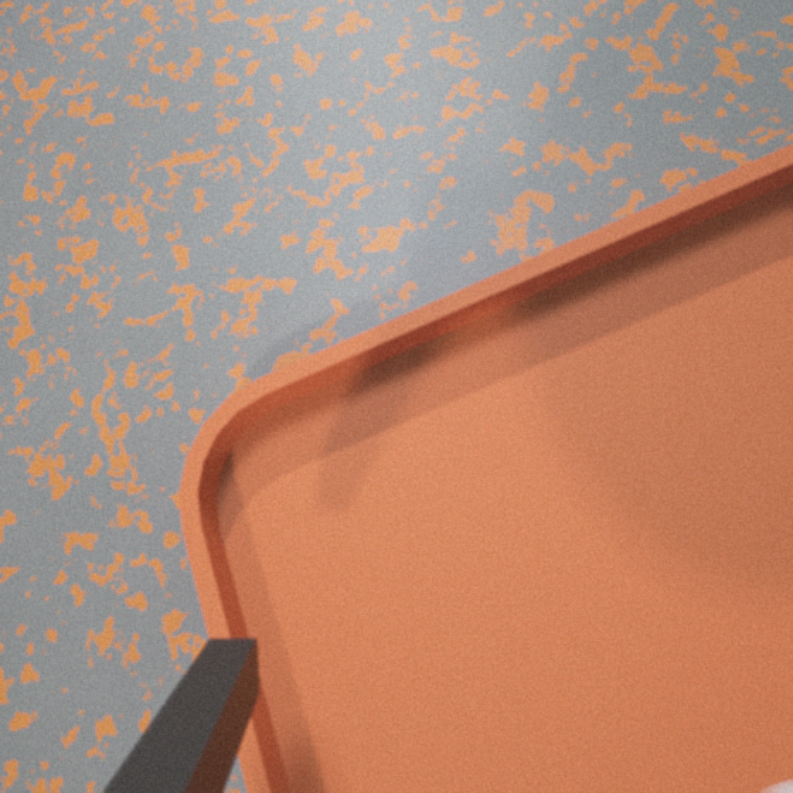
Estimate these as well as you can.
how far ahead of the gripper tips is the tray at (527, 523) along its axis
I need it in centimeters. 2.2
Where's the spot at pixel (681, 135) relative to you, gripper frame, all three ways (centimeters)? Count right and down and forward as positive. [3.4, -8.2, 5.3]
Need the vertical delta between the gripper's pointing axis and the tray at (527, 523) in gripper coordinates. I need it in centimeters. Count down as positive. -1.2
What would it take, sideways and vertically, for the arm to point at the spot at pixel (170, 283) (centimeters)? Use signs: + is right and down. [-7.4, -5.3]
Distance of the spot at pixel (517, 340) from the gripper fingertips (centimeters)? 5.5
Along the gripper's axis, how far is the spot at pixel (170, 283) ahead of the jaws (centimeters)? 5.9
